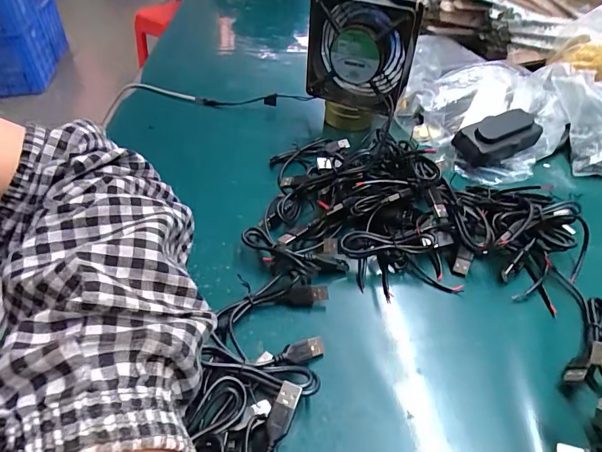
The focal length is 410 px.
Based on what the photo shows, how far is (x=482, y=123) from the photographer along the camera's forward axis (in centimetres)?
47.2

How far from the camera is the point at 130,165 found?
0.289 meters

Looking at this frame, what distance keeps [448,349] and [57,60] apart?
2848 millimetres

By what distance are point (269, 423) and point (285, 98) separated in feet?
1.434

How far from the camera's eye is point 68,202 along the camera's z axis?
0.245 m

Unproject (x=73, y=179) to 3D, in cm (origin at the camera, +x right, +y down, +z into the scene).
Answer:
(-14.1, -2.9, 25.5)

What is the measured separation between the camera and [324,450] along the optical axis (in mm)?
245

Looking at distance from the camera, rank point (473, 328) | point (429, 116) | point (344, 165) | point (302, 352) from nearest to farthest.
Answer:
point (302, 352)
point (473, 328)
point (344, 165)
point (429, 116)

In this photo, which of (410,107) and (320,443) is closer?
(320,443)

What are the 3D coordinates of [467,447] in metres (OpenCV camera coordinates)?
(0.102, 0.135, 0.251)

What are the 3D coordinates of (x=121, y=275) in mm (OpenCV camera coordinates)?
(-91, 25, 209)

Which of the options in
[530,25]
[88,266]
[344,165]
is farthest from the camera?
[530,25]

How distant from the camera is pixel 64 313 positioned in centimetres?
18.0

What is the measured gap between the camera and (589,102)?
520mm

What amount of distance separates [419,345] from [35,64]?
2.772 meters

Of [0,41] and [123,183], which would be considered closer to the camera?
[123,183]

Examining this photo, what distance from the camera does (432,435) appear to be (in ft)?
0.830

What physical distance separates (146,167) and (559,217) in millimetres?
347

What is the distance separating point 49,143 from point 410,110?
415mm

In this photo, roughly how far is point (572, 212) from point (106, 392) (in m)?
0.387

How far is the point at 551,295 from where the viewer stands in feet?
1.093

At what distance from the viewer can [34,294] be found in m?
0.201

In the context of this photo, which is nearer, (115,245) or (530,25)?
(115,245)
